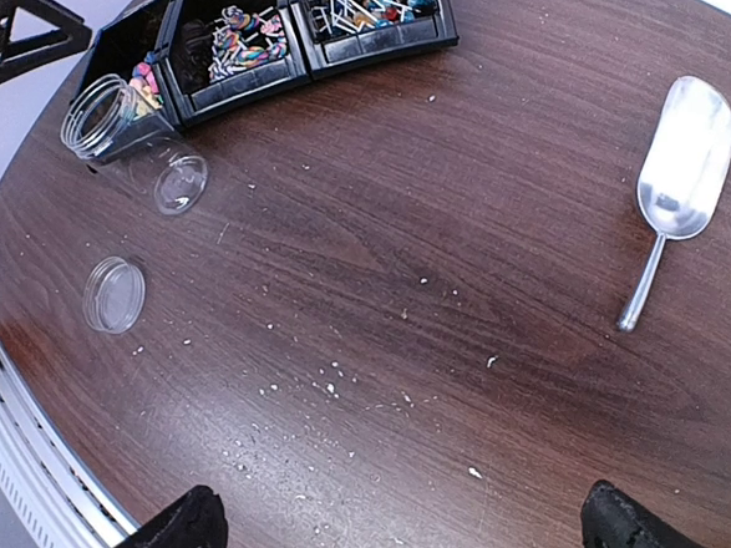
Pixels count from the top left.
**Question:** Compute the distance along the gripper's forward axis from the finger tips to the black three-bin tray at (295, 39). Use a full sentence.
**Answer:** The along-axis distance from the fingertips to the black three-bin tray at (295, 39) works out to 276 mm.

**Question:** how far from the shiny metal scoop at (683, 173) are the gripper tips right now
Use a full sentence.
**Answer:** The distance separating the shiny metal scoop at (683, 173) from the fingertips is 253 mm.

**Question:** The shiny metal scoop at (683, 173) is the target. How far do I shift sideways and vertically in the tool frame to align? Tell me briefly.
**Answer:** You'd move 179 mm right and 66 mm up.

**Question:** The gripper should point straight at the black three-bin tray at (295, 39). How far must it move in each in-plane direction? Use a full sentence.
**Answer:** Centering the claw on the black three-bin tray at (295, 39) means moving it 80 mm left and 151 mm up.

